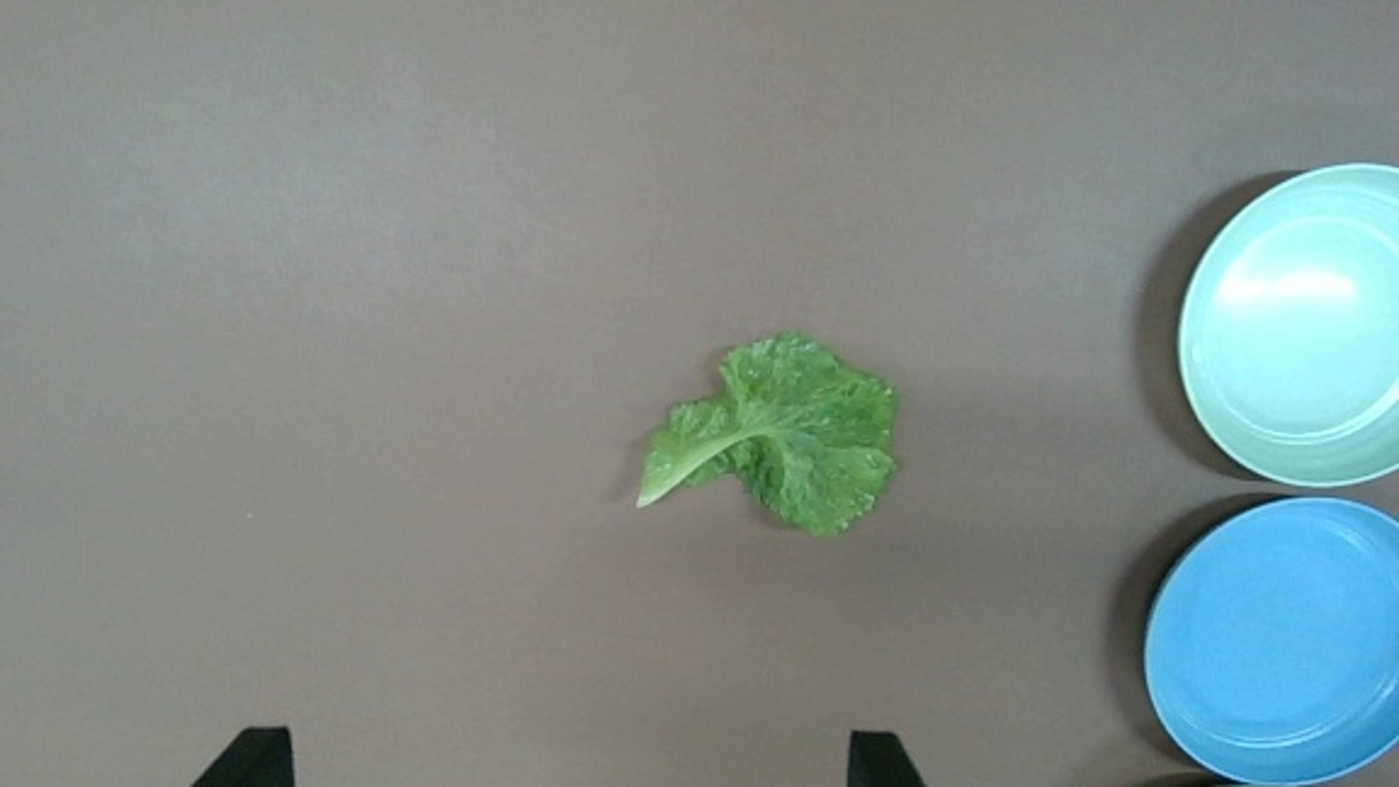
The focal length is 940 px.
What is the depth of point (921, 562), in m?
0.623
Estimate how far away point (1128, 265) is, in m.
0.594
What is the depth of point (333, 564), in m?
0.619
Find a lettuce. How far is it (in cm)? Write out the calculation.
Position in the image: (797, 421)
Edges: (671, 412), (889, 447)
Apparent size = sqrt((889 - 671)^2 + (447 - 412)^2) = 221 px
True size ≈ 14.1 cm
Distance from the camera = focal length * true size / apparent size = 940 * 14.1 / 221 = 60.0 cm
